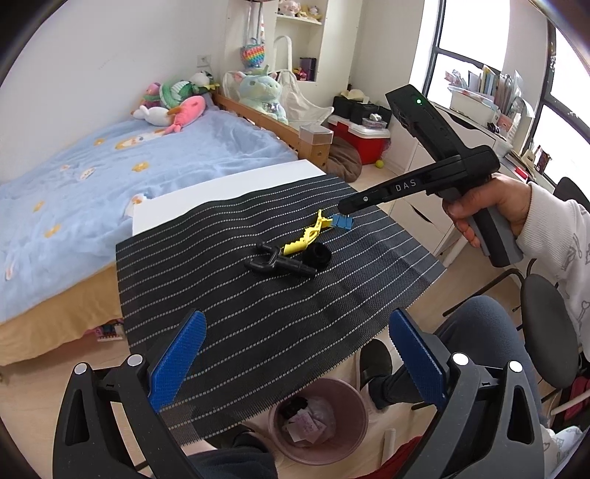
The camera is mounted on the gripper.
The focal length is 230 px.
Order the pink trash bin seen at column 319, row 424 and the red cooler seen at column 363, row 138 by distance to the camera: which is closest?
The pink trash bin is nearer.
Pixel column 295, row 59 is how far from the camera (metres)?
Maybe 1.204 m.
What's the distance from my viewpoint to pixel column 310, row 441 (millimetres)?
The depth is 438 mm.
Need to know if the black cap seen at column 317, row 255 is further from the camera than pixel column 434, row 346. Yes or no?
yes
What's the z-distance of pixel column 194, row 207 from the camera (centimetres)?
34.4 cm.
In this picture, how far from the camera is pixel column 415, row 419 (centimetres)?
About 51.2 cm.
